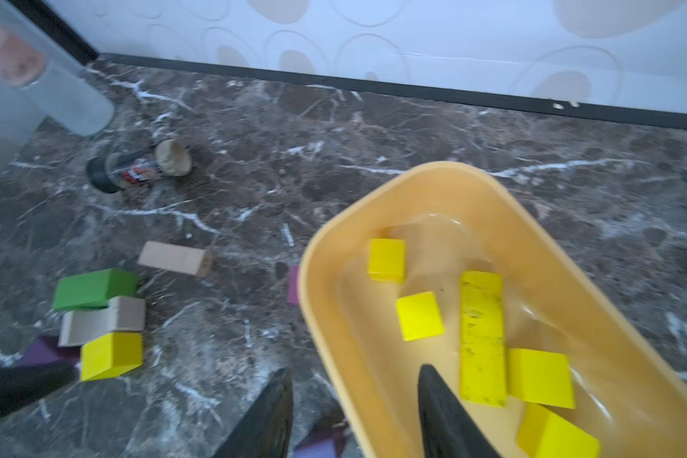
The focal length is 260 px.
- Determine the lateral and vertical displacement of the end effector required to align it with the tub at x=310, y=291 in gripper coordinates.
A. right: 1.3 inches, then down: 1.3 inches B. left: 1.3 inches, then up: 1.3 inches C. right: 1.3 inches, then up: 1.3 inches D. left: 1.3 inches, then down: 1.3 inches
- D
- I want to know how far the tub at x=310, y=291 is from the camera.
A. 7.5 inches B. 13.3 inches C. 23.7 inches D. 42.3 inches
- A
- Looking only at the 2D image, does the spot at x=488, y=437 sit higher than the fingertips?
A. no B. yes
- A
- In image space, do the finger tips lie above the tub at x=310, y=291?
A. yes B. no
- B
